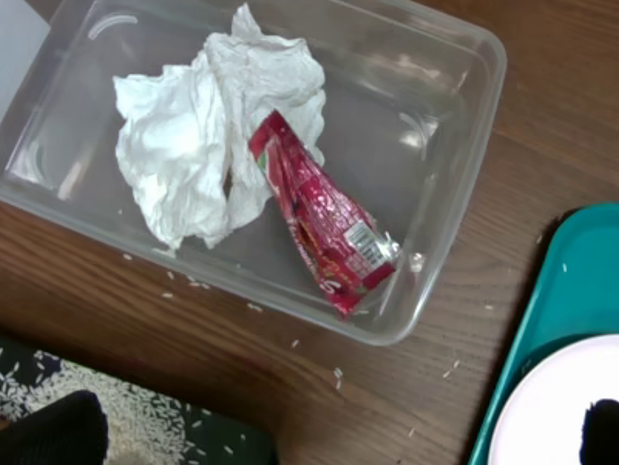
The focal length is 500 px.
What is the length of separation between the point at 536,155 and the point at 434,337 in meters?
0.159

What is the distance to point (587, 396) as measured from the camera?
32.8 cm

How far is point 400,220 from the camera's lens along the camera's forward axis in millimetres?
363

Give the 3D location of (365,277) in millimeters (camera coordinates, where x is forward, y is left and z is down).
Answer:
(335, -38, 30)

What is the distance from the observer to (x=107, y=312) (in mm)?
368

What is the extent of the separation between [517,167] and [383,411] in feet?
0.672

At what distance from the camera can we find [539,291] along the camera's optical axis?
339 mm

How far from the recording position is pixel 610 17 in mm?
387

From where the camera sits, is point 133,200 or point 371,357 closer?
point 371,357

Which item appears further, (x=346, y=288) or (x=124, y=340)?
(x=124, y=340)

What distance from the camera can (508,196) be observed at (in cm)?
36.5

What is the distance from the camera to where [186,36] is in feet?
1.311

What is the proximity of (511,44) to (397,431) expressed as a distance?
30.8cm

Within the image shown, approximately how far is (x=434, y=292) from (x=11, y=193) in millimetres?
295

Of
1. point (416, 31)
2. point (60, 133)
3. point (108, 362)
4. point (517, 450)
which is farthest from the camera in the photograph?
point (60, 133)

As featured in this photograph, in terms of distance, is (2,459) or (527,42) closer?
(2,459)

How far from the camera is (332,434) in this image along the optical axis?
341 mm

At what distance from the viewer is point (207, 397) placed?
0.352m

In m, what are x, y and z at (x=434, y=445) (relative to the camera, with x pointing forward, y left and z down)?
(0.335, -0.086, 0.146)

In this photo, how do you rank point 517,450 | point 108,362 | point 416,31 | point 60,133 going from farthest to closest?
point 60,133 → point 108,362 → point 517,450 → point 416,31

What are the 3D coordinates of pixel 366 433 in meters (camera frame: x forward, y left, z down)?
(0.340, -0.040, 0.138)

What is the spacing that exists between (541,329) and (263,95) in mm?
256

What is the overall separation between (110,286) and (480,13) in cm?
35.4
